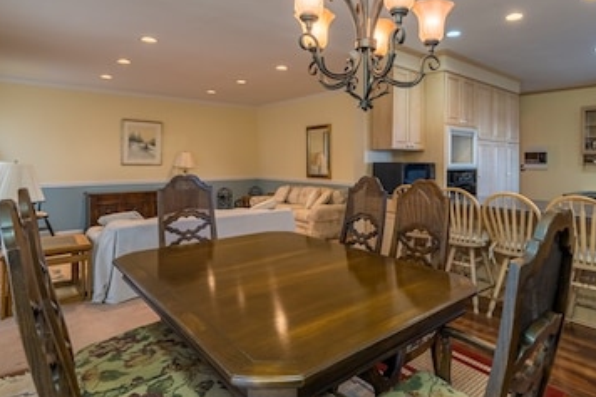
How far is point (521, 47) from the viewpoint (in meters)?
3.67

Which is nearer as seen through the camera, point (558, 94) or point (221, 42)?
point (221, 42)

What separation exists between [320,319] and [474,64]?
4.38 m

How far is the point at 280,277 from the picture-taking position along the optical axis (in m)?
1.79

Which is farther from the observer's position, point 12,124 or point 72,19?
point 12,124

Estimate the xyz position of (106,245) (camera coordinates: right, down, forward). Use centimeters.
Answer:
(-166, 39, 387)

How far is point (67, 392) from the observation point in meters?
1.31

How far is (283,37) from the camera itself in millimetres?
3801

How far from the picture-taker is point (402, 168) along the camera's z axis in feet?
14.6

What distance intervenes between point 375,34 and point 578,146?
537 centimetres

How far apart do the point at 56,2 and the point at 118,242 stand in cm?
206

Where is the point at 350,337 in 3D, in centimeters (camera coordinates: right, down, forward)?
(17, 40, 117)

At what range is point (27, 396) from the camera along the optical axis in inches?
99.5

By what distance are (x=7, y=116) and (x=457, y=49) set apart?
260 inches

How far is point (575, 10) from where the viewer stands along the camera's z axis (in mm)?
2668

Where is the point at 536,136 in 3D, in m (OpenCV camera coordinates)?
(4.18, -1.08, 5.93)

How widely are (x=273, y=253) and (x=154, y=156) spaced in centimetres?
607

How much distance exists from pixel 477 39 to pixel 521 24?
51 centimetres

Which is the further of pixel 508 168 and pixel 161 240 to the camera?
pixel 508 168

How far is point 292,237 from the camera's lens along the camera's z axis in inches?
104

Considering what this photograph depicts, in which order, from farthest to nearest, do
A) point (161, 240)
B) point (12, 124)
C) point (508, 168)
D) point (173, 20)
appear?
point (12, 124)
point (508, 168)
point (173, 20)
point (161, 240)

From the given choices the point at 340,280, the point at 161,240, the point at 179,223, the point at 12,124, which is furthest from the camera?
the point at 12,124

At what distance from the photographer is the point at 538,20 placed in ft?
9.61
